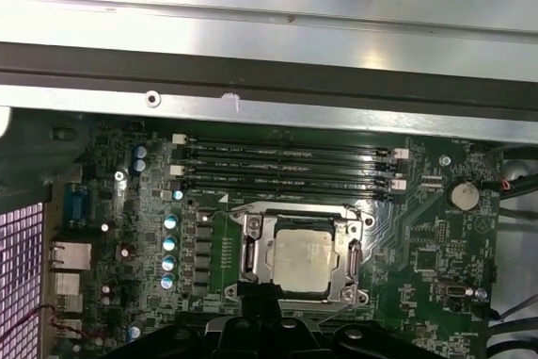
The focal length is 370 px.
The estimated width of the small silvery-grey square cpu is 41 millimeters.
